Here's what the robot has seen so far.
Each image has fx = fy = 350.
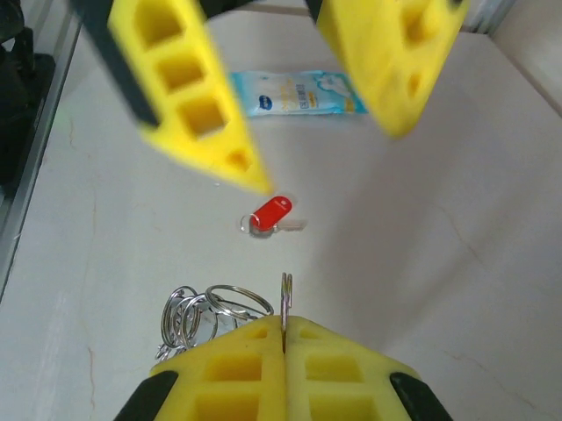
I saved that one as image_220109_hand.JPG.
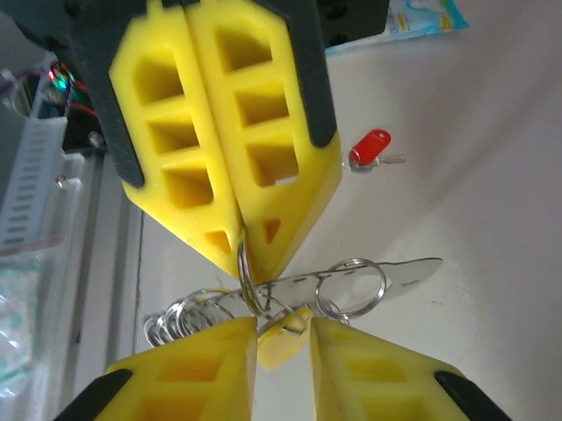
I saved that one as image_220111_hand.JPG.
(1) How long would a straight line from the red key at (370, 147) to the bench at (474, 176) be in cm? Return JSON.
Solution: {"value_cm": 9.6}
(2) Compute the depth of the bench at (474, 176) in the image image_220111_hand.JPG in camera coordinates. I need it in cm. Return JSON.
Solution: {"value_cm": 30.9}
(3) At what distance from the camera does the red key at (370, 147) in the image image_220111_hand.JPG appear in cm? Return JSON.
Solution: {"value_cm": 32.3}
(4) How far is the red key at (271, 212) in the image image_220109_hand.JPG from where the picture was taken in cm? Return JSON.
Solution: {"value_cm": 33.3}
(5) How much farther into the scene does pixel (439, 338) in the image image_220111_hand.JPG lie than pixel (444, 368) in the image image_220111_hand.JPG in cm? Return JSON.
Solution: {"value_cm": 18.3}
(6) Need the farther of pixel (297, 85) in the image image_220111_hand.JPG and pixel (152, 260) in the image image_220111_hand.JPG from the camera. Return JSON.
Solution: {"value": "pixel (152, 260) in the image image_220111_hand.JPG"}
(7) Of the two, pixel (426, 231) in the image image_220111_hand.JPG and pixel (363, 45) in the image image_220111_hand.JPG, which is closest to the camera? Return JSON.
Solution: {"value": "pixel (426, 231) in the image image_220111_hand.JPG"}
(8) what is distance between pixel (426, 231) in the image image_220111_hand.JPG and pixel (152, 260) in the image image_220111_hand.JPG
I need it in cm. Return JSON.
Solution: {"value_cm": 22.9}
